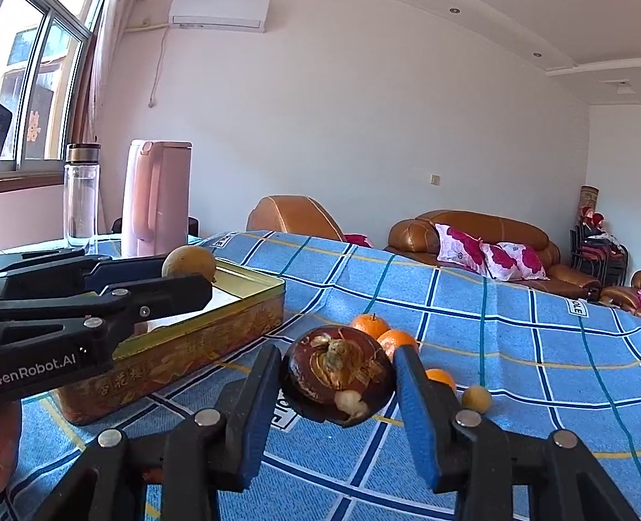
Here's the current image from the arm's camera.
Point <507, 225> and point <124, 288>: which is further from the camera?
(A) point <124, 288>
(B) point <507, 225>
Answer: B
Point <459, 175> and point <368, 3>: which is further from the camera?
(A) point <368, 3>
(B) point <459, 175>
Answer: B
Point <577, 182> and point <369, 193>: which is further from the camera?
(A) point <577, 182>
(B) point <369, 193>
Answer: A
Point <237, 196>: less than 5.5 m from camera?
(A) Yes
(B) No
Answer: A
Compute the norm of the vector from point <577, 182> to point <124, 288>.
(A) 50.5 m
(B) 4.9 m
(C) 23.2 m
(D) 10.6 m
Answer: B
